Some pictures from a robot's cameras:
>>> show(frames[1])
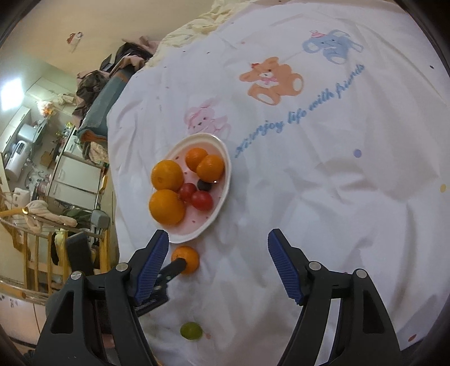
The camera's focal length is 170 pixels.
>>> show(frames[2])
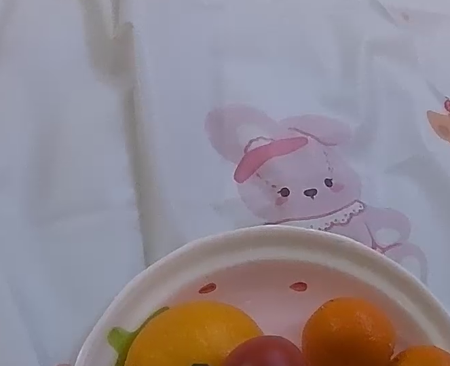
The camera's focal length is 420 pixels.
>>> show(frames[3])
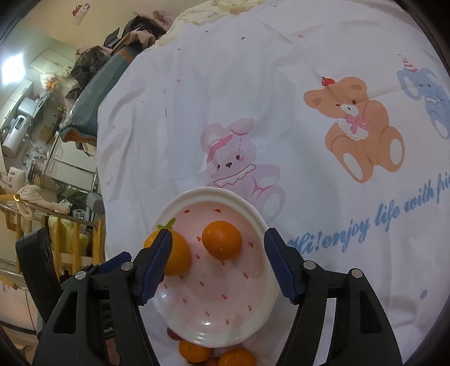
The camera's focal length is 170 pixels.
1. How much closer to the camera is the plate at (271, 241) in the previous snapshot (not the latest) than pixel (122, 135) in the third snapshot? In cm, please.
16.6 centimeters.
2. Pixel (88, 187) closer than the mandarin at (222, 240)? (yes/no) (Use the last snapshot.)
No.
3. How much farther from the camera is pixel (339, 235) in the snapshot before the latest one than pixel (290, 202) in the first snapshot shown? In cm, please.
3.3 centimeters.
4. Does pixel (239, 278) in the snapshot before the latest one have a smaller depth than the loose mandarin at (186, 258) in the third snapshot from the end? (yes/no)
Yes.
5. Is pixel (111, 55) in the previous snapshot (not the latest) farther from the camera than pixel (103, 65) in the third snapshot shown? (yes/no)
No.
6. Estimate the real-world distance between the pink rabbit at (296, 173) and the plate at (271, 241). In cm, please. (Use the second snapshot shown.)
Approximately 5.8 centimeters.
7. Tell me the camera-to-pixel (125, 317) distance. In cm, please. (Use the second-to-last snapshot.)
Approximately 17.5 centimeters.
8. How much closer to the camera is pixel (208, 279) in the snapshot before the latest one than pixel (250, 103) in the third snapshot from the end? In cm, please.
6.3 centimeters.
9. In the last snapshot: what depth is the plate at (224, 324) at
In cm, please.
Approximately 15.6 centimeters.
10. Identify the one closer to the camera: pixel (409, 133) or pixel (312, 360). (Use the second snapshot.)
Pixel (312, 360).
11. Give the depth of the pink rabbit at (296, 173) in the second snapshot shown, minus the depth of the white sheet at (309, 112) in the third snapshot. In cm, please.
8.3 centimeters.
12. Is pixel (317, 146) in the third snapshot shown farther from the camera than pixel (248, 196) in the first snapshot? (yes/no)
No.
